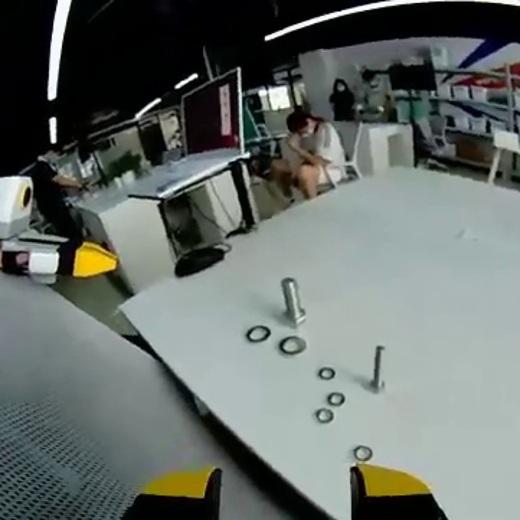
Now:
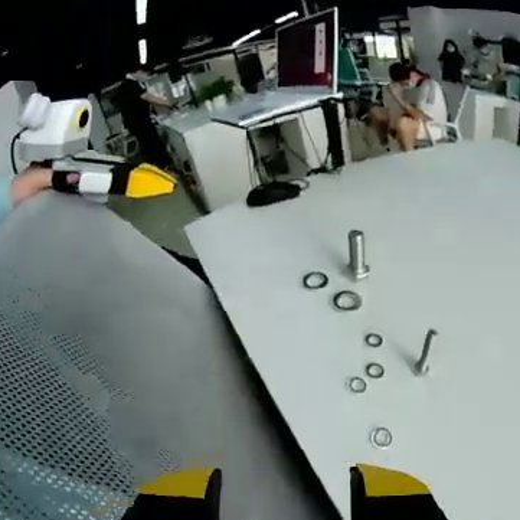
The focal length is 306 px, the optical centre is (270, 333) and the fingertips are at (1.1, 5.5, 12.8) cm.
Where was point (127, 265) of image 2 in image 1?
[80, 345]
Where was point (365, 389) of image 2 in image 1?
[332, 418]
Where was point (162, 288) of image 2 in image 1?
[114, 365]
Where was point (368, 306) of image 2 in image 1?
[312, 346]
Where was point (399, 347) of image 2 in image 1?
[352, 373]
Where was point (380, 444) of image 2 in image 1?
[362, 459]
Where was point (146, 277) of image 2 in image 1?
[98, 355]
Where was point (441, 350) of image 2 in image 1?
[391, 367]
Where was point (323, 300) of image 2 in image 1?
[270, 349]
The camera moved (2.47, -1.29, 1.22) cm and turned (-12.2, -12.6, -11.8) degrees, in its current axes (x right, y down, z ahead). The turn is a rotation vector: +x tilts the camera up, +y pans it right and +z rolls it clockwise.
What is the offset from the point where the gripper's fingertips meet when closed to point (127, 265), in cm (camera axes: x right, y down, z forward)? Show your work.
In image 1: (80, 345)
Lens distortion: too large to triangulate
Depth ~ 28.9 cm
Right of the camera ~ -15.0 cm
Down from the camera ~ -7.1 cm
Offset = (right, down, depth) - fingertips = (-15.0, -7.1, 28.9) - (1.1, 5.5, 12.8) = (-16.1, -12.6, 16.1) cm
Between the fingers? no
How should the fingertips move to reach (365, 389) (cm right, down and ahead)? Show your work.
In image 1: (332, 418)
Lens distortion: too large to triangulate
Depth ~ 28.1 cm
Right of the camera ~ 9.1 cm
Down from the camera ~ 5.4 cm
Offset = (right, down, depth) - fingertips = (9.1, 5.4, 28.1) - (1.1, 5.5, 12.8) = (8.0, -0.1, 15.3) cm
Between the fingers? no
